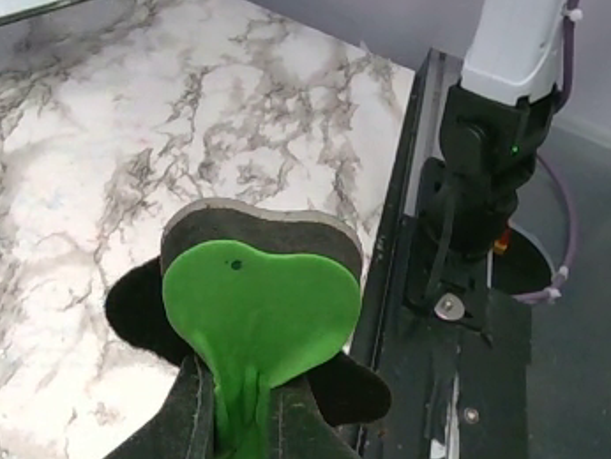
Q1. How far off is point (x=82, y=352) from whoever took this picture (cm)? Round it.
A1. 44 centimetres

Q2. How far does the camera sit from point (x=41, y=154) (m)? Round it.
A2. 0.55 metres

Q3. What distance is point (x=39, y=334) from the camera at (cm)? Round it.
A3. 44 centimetres

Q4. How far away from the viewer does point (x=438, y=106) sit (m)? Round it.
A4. 0.78 metres

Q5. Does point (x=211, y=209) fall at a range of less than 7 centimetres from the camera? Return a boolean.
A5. false

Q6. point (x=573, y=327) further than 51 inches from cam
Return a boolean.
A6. false

